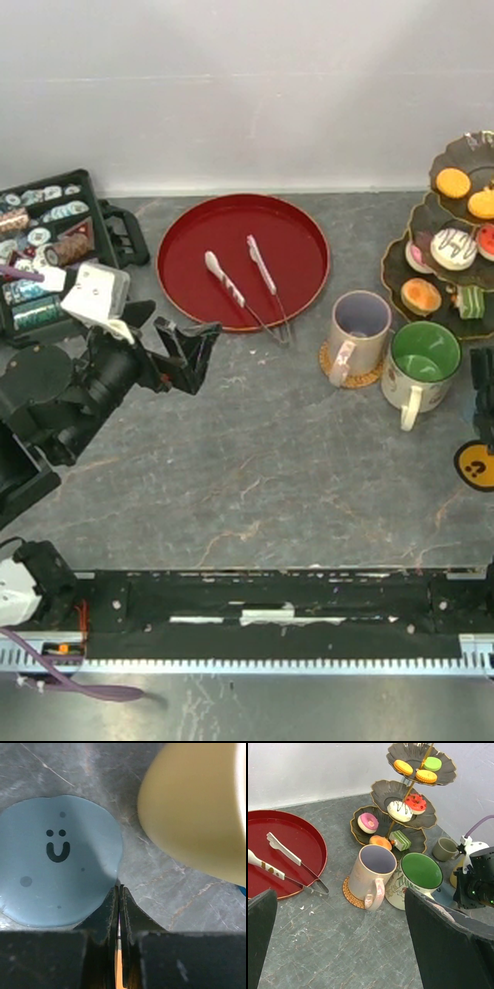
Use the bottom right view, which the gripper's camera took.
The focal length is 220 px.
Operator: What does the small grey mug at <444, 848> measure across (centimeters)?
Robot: Just about 6.8cm.
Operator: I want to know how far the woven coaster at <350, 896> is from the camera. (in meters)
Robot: It's about 0.545m away.
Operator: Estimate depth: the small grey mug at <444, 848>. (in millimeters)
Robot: It's about 712mm away.
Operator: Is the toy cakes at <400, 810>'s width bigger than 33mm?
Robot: Yes.
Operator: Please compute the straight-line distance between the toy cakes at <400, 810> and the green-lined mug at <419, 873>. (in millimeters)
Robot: Around 169mm.
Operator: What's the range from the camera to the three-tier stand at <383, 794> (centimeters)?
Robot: I'd estimate 59.5cm.
